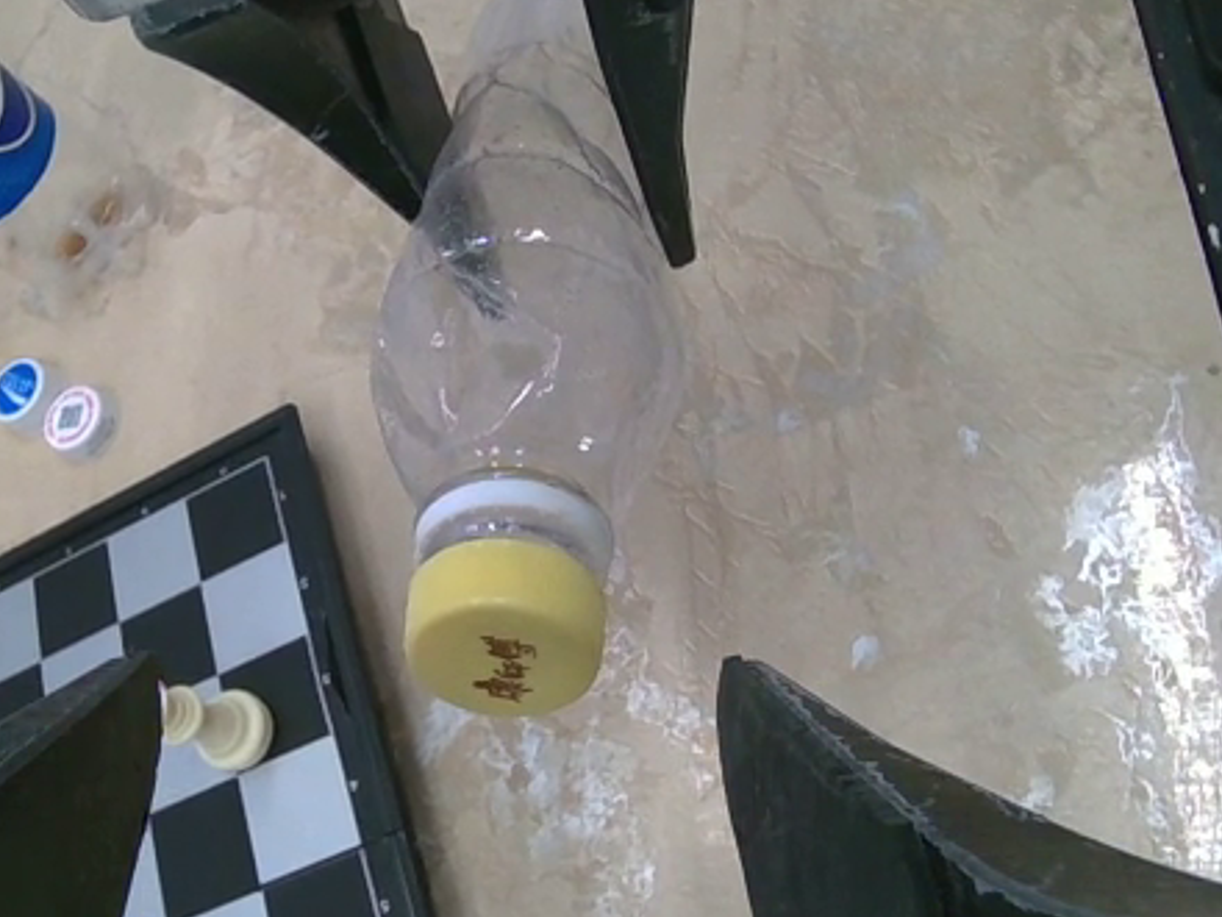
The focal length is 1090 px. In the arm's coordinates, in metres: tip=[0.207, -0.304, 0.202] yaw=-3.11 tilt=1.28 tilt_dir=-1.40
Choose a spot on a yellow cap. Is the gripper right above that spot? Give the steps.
Yellow cap: at (506, 621)
Where the gripper would land: (490, 718)
Gap right in the image: about 0.008 m
Gap up in the image: about 0.011 m
Image right, in the arm's axes = (cos(yaw), sin(yaw)) = (cos(-3.11), sin(-3.11)) = (-1.000, -0.032)
Image up, in the arm's axes = (-sin(yaw), cos(yaw)) = (0.032, -1.000)
Move = gap right * image right + gap up * image up = 0.008 * (-1.000, -0.032) + 0.011 * (0.032, -1.000) = (-0.008, -0.011) m
Target = tip + move = (0.207, -0.304) + (-0.008, -0.011) = (0.199, -0.315) m
Length of the move = sqrt((-0.008)^2 + (-0.011)^2) = 0.014 m
Lined up (within 0.02 m)? 0.014 < 0.02, so yes
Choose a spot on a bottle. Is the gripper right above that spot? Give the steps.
Bottle: at (529, 337)
Where the gripper would land: (490, 718)
Gap right in the image: about 0.011 m
Gap up in the image: about 0.060 m
Image right, in the arm's axes = (cos(yaw), sin(yaw)) = (cos(-3.11), sin(-3.11)) = (-1.000, -0.032)
Image up, in the arm's axes = (-sin(yaw), cos(yaw)) = (0.032, -1.000)
Move = gap right * image right + gap up * image up = 0.011 * (-1.000, -0.032) + 0.060 * (0.032, -1.000) = (-0.009, -0.060) m
Target = tip + move = (0.207, -0.304) + (-0.009, -0.060) = (0.198, -0.364) m
Length of the move = sqrt((-0.009)^2 + (-0.060)^2) = 0.061 m
Lined up (within 0.02 m)? 0.061 >= 0.02, so no
